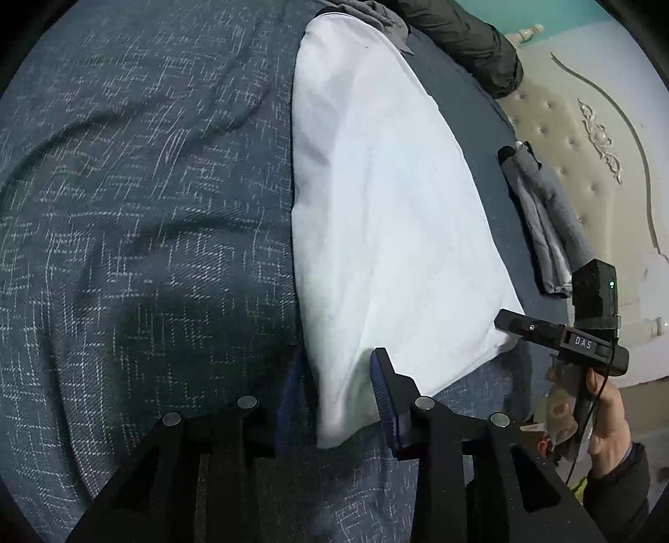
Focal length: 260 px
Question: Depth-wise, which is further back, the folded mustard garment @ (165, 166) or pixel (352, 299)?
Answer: not found

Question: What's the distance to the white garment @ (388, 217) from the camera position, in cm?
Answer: about 16.0 cm

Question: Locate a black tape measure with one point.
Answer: not visible

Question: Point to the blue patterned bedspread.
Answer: (138, 217)

